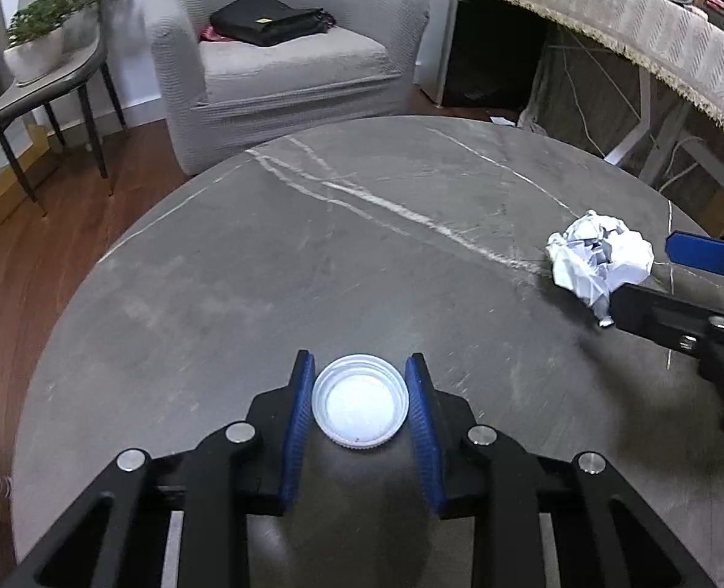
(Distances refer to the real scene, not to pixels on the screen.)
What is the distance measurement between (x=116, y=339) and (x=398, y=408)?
126mm

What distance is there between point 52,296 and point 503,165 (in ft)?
3.46

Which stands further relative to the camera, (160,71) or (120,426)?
(160,71)

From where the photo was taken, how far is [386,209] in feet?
0.66

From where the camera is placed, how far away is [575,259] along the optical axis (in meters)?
0.15

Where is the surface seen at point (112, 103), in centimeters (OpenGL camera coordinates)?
(-94.8, 70.0, -104.4)

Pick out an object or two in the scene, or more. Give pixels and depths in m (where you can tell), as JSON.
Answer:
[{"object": "long draped counter", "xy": [667, 30]}, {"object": "white round plastic lid", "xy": [361, 402], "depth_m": 0.118}, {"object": "ball", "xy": [600, 261], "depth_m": 0.145}, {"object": "black bag", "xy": [265, 27], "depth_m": 0.780}, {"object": "round grey marble table", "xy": [302, 255], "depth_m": 0.178}, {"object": "grey armchair", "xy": [284, 54], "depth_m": 0.764}]

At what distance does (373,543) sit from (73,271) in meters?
1.06

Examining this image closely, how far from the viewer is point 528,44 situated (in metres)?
1.17

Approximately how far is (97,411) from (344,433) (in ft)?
0.34

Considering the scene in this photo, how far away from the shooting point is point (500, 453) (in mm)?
68

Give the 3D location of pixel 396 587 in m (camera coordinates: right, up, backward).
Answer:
(0.011, -0.098, -0.096)

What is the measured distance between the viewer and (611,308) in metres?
0.12

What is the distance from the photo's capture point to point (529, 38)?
3.748 ft

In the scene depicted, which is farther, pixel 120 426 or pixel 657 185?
pixel 657 185

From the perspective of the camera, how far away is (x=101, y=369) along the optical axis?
133 millimetres

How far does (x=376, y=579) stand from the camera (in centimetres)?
9.8

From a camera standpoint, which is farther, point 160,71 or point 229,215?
point 160,71
